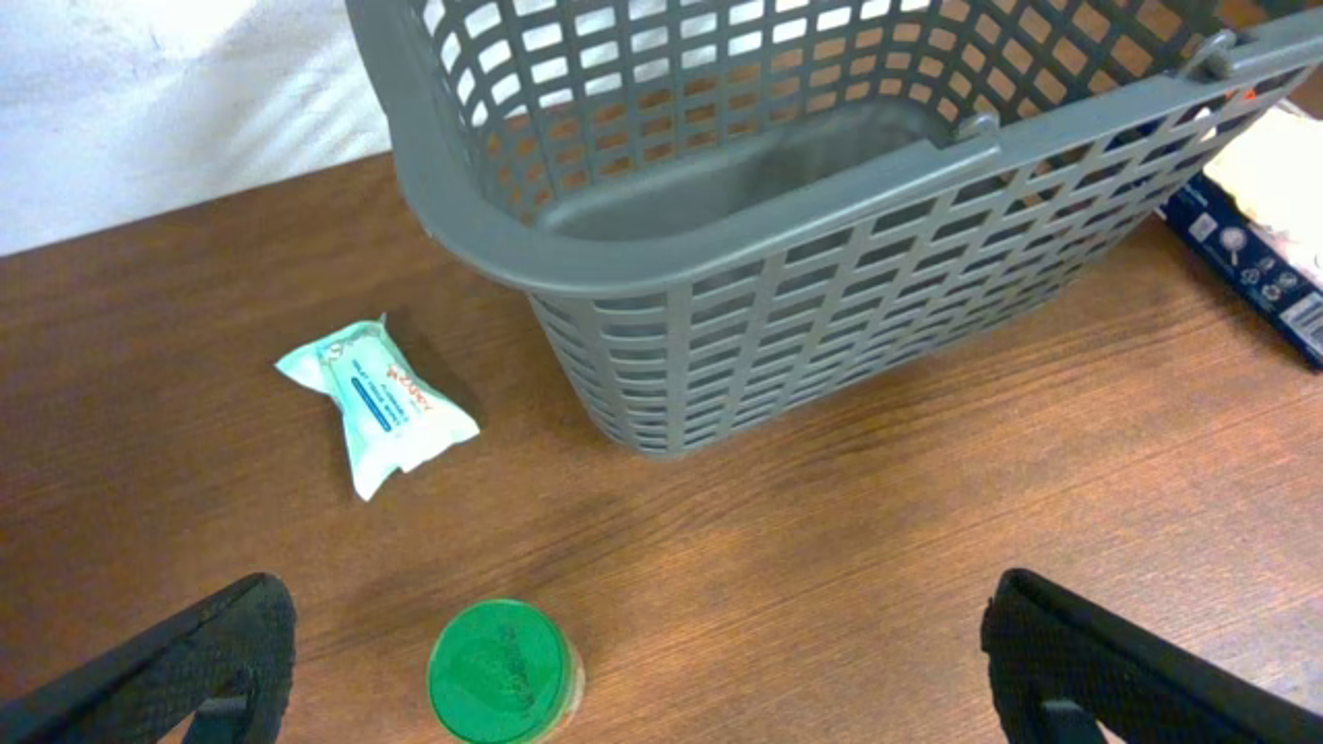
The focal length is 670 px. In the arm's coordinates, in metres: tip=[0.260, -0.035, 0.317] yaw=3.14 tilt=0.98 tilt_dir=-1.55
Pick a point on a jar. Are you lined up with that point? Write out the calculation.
Jar: pixel (501, 668)
Going straight down, the gripper lands at: (676, 721)
Offset right in the image ≈ -0.082 m
Offset up in the image ≈ 0.019 m
Image right, in the arm's axes = (cos(yaw), sin(yaw)) = (cos(3.14), sin(3.14)) = (-1.000, 0.002)
Image up, in the arm's axes = (-sin(yaw), cos(yaw)) = (-0.002, -1.000)
Move = offset right · image right + offset up · image up = -0.082 · (-1.000, 0.002) + 0.019 · (-0.002, -1.000) = (0.082, -0.019) m
Goal = tip + move = (0.260, -0.035) + (0.082, -0.019) = (0.342, -0.054) m
Length of the move = √(0.082² + (-0.019)²) = 0.084 m
Lined up (within 0.02 m)? 0.084 ≥ 0.02, so no
